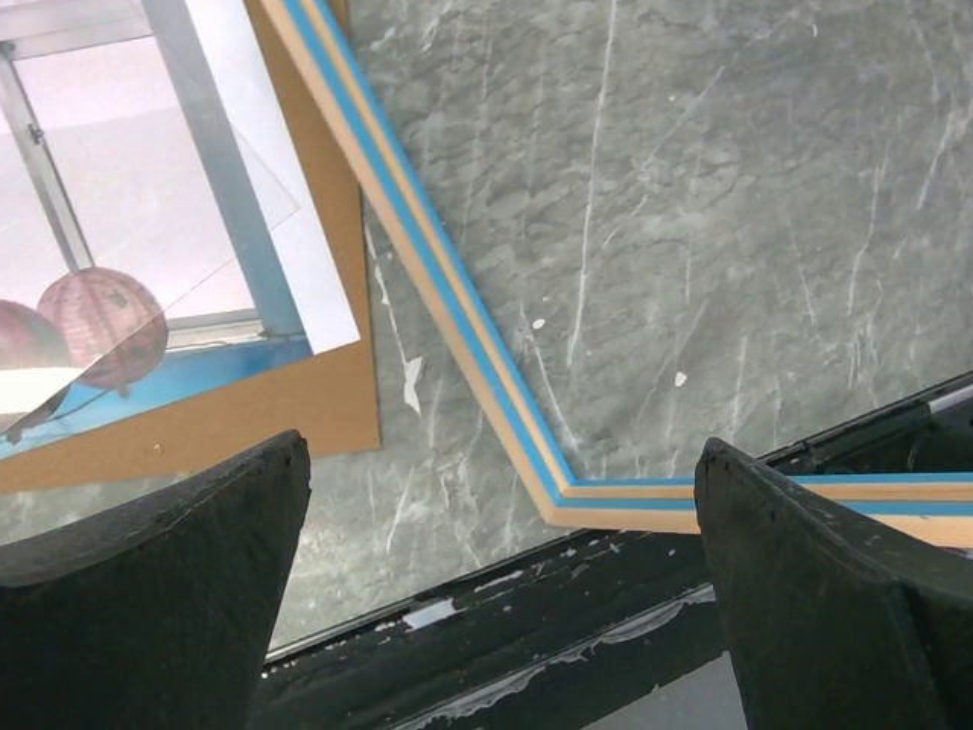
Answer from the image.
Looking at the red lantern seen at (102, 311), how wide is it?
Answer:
0.046 meters
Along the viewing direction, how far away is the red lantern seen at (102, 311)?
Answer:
0.322 meters
